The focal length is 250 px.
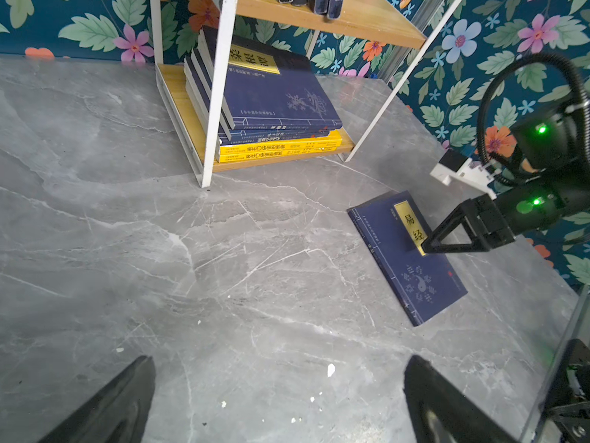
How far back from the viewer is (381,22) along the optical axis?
1.017 ft

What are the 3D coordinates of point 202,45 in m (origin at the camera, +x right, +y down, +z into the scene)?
(-0.116, -0.204, 0.313)

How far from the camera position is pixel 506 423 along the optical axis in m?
0.343

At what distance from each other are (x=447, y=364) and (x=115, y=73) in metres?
0.629

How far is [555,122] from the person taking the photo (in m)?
0.278

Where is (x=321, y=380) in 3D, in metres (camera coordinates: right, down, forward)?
(0.028, 0.161, 0.274)

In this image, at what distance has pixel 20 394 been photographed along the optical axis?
7.08 inches

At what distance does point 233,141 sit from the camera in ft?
0.999

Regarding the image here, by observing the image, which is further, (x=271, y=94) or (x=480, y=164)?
(x=480, y=164)

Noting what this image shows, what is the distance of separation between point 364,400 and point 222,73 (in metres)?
0.339

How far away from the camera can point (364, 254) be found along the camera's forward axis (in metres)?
0.398

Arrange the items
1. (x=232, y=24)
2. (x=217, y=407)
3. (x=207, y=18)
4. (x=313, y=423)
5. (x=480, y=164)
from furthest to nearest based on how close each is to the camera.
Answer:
(x=207, y=18) > (x=480, y=164) > (x=313, y=423) > (x=217, y=407) > (x=232, y=24)

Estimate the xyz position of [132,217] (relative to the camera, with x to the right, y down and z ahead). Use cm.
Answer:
(-18.7, -0.4, 28.3)

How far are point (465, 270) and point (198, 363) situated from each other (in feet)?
1.539

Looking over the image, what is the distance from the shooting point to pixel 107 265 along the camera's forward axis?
24.8cm

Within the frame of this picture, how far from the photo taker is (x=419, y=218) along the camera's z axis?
1.560 ft

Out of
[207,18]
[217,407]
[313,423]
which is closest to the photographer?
[217,407]

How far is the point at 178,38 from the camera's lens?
45.5 cm

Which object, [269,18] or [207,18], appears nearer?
[269,18]

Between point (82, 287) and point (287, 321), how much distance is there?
20.9 cm

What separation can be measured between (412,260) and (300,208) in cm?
19.6

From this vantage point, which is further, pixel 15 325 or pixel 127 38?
pixel 127 38
